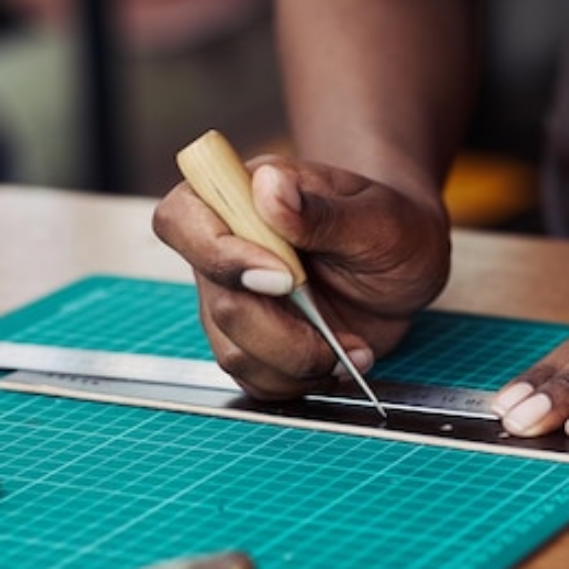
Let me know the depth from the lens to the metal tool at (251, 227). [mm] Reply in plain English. It's roughly 1150 millimetres from the lens.
